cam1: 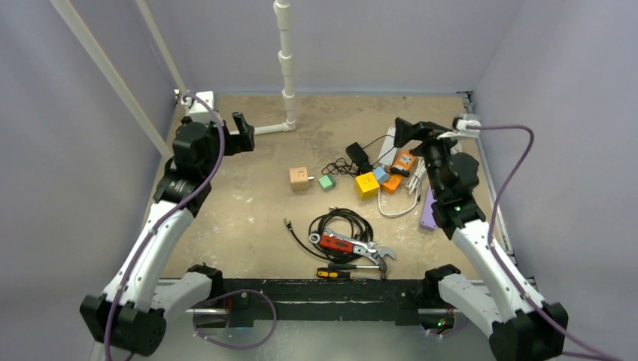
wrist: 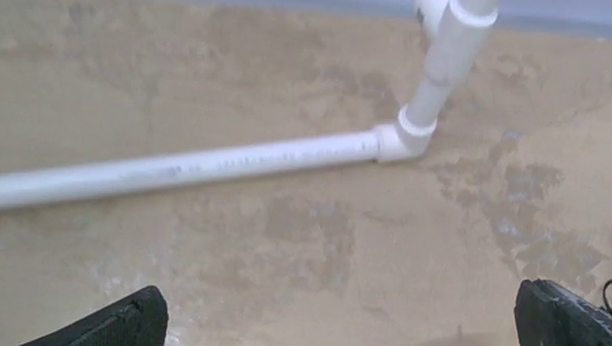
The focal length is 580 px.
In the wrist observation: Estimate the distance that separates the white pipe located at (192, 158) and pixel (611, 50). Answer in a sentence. Pixel (611, 50) lies at a distance from the white pipe located at (192, 158) of about 47.4 centimetres.
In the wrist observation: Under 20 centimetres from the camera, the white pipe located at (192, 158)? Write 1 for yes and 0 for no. 0
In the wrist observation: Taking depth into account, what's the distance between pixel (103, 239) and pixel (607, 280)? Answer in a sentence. Taking depth into account, pixel (103, 239) and pixel (607, 280) are 41.6 centimetres apart.
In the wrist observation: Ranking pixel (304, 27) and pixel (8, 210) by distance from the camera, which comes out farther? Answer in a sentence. Between pixel (8, 210) and pixel (304, 27), the one that lies farther from the camera is pixel (304, 27).
